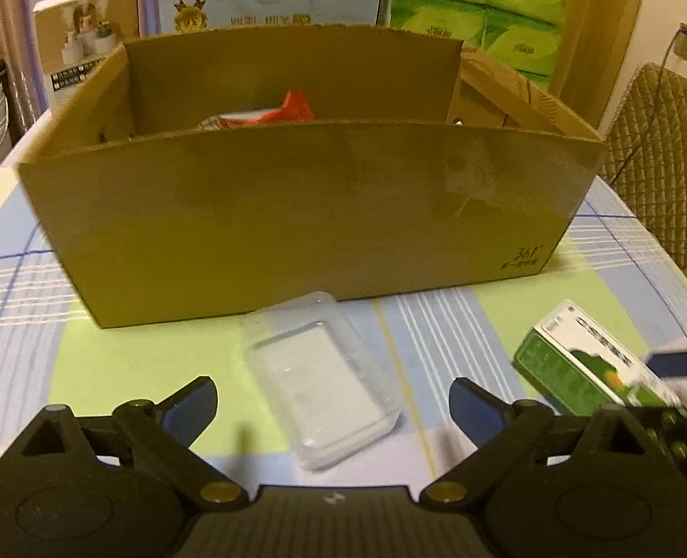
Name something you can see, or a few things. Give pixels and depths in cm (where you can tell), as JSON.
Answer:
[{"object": "red packet", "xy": [296, 108], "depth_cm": 24.0}, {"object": "quilted chair", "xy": [674, 165]}, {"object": "clear plastic case", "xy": [322, 397]}, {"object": "cardboard box", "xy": [307, 227], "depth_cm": 19.2}, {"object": "spray box", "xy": [591, 366], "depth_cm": 18.5}]

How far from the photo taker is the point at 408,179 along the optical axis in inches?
7.24

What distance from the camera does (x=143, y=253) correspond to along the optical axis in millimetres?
177

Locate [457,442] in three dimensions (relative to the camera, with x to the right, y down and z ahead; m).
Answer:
(0.062, 0.089, 0.191)

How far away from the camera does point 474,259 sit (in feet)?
0.819

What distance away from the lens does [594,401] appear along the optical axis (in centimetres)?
17.9

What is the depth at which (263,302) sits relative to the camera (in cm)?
23.0

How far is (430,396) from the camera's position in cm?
21.0

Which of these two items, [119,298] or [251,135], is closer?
[251,135]

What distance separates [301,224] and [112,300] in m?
0.120

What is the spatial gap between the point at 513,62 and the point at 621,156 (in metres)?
0.510

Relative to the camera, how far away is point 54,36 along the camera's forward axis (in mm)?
281

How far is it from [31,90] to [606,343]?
68.05 inches

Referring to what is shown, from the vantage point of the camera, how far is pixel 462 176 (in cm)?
19.0

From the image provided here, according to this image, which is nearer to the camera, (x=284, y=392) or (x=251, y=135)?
(x=251, y=135)

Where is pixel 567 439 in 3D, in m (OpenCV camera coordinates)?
(0.056, 0.040, 0.079)

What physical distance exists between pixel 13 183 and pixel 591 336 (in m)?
0.562

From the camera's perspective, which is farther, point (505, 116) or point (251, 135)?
point (505, 116)
